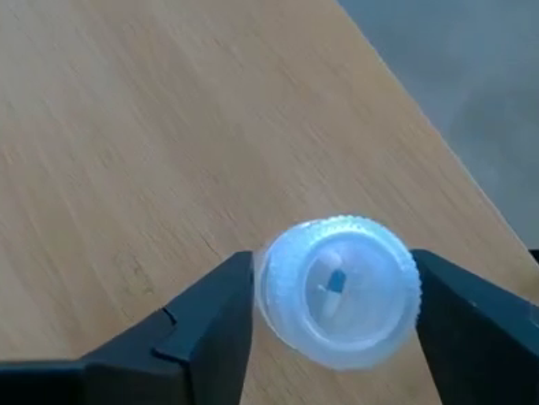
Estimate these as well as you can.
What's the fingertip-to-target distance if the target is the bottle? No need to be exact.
0.02 meters.
